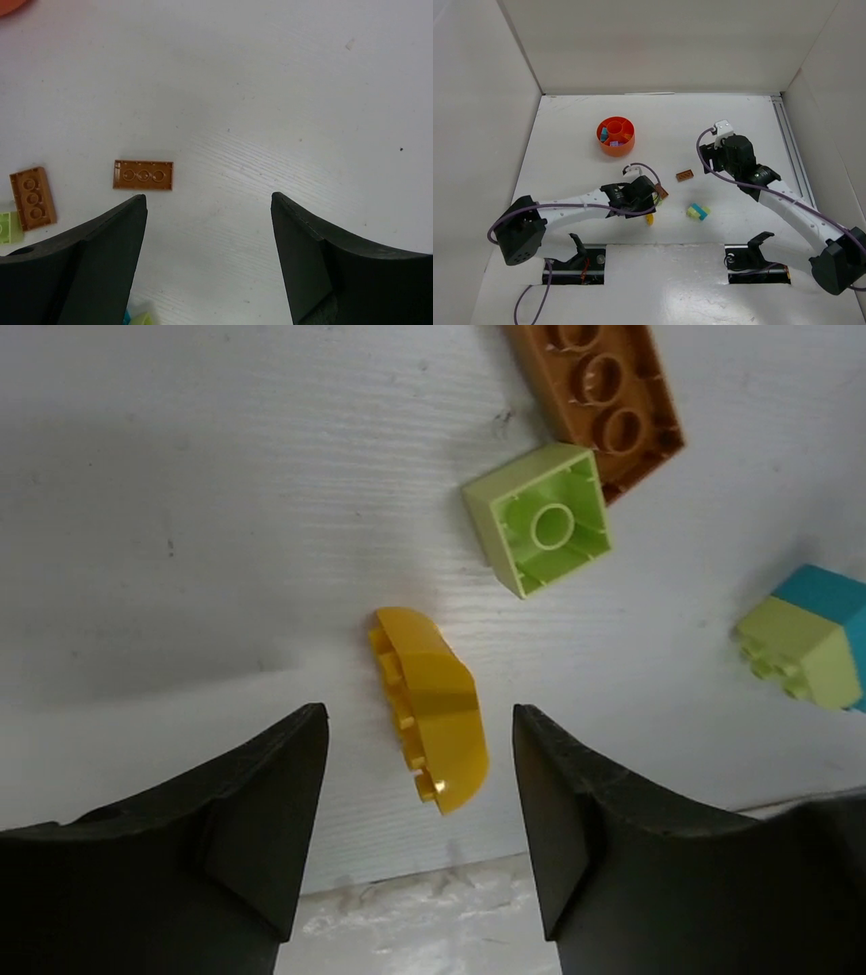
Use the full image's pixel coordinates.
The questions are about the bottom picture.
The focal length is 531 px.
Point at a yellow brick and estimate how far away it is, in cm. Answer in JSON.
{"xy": [436, 717], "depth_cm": 15.3}
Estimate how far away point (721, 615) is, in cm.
21.4
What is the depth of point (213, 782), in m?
0.090
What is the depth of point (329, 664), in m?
0.169
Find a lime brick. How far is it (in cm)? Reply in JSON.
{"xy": [539, 517], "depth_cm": 15.1}
